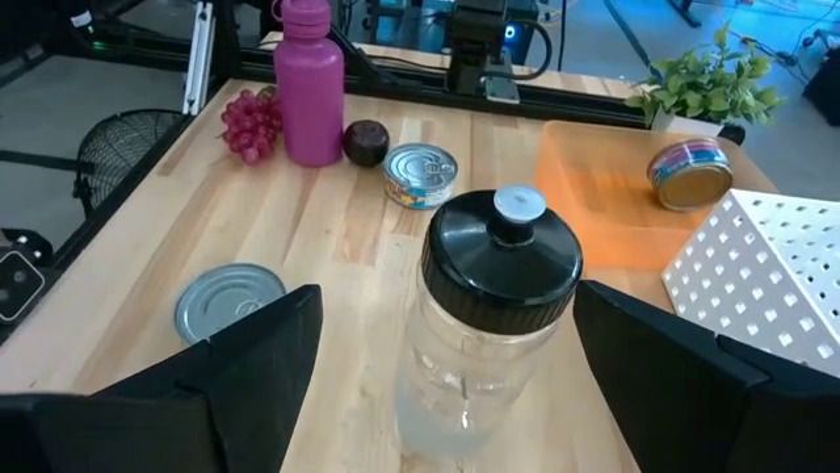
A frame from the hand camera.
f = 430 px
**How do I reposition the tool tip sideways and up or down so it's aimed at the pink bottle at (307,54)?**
left: 12.3 cm / up: 7.2 cm

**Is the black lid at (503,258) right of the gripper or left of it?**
right

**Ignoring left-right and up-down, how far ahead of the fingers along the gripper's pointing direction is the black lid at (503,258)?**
5.5 cm

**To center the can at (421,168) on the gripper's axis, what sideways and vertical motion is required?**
left: 0.7 cm / down: 4.9 cm

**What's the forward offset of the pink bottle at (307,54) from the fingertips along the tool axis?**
37.0 cm

